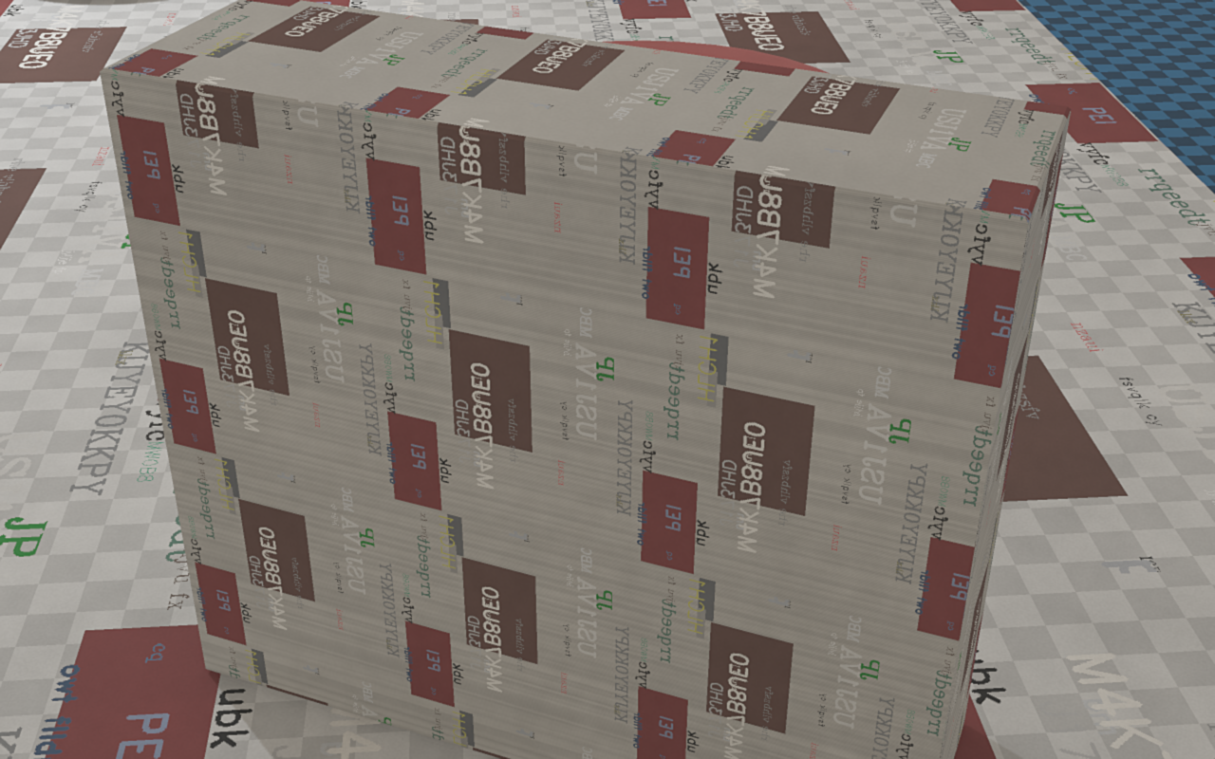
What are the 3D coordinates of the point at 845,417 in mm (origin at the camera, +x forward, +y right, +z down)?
(312, 49, 8)

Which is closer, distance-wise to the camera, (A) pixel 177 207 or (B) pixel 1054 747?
(A) pixel 177 207

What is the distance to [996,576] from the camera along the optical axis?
0.474 meters

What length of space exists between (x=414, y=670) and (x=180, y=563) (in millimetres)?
114

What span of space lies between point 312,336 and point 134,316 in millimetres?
284

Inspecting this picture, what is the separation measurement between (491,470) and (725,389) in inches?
2.61

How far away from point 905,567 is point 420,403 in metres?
0.117

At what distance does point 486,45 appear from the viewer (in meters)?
0.356

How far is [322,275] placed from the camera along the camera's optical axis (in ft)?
1.137

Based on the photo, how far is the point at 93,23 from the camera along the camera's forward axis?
0.923 metres

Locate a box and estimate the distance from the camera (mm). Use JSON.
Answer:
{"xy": [582, 378], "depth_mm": 333}

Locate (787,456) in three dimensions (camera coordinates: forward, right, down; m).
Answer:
(0.323, 0.038, 0.016)

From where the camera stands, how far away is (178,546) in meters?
0.485

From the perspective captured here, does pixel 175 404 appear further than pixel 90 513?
No

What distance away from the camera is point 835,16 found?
37.05 inches

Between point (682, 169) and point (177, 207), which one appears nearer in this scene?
point (682, 169)

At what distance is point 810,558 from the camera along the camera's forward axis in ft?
1.095

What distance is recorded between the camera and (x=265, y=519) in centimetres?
39.4
